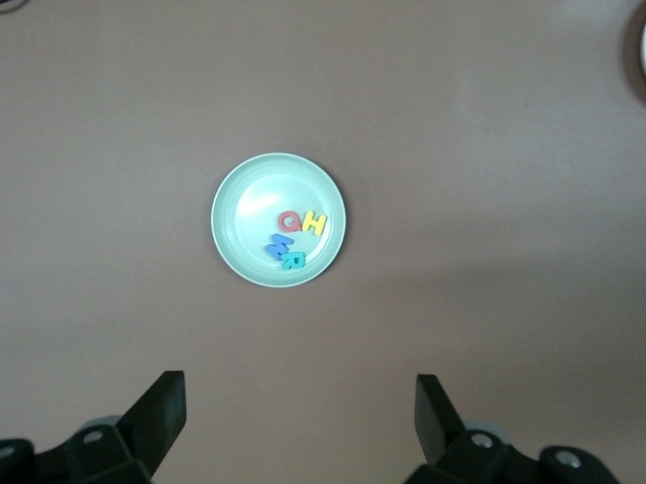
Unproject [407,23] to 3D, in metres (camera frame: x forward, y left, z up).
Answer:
(0.577, -0.120, 0.331)

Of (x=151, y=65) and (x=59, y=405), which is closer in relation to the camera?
(x=151, y=65)

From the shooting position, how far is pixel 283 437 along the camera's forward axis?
64.2 centimetres

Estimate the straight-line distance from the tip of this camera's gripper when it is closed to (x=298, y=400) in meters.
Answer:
0.51

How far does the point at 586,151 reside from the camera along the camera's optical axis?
59.7cm

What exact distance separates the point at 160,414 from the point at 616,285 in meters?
0.71

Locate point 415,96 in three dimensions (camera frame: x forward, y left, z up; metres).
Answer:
(0.587, -0.134, 0.226)

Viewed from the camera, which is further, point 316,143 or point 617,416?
point 617,416

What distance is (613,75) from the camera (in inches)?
23.04

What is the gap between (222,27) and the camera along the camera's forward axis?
0.58m

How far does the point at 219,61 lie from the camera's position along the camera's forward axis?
581 mm

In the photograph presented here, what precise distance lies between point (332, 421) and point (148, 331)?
332 millimetres

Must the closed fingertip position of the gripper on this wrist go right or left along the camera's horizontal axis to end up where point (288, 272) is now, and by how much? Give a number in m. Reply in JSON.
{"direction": "left", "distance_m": 0.048}

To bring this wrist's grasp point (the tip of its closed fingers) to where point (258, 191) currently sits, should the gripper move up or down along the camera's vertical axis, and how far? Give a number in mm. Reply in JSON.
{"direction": "up", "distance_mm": 146}

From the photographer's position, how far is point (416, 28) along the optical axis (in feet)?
1.89

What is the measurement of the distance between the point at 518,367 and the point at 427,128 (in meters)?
0.41

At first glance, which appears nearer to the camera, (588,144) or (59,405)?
(588,144)

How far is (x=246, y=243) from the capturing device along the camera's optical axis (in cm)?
60.4

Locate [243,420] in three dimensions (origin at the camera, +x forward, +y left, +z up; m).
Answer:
(0.639, 0.135, -0.287)

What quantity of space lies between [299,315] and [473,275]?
0.926 ft

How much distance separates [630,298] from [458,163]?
0.35m

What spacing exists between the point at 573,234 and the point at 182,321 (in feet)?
2.08

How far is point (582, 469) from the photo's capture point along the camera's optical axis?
0.09 metres

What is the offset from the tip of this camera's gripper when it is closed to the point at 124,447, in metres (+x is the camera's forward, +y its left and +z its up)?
(-0.064, 0.042, 0.010)

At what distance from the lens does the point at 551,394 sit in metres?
0.64
